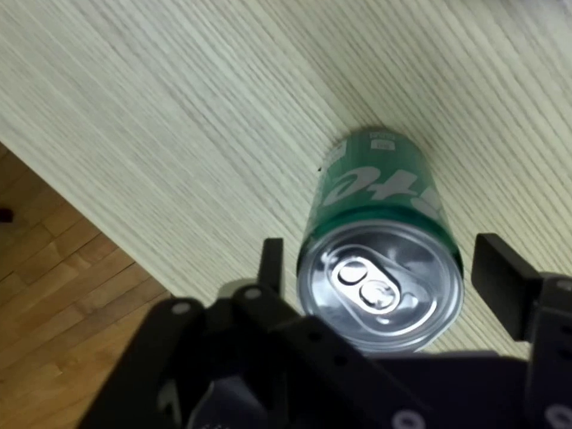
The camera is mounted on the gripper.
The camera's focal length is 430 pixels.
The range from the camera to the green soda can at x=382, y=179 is 15.6 centimeters.
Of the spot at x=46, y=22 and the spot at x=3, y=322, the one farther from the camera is the spot at x=3, y=322.
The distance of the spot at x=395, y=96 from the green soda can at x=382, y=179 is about 7.6 centimeters.
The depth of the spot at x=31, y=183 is 115.5 centimeters.
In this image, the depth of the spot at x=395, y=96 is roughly 21.4 centimeters.
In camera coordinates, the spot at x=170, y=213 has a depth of 26.4 centimeters.
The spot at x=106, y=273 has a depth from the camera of 126.3 centimeters.
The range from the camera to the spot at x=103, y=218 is 27.2 centimeters.
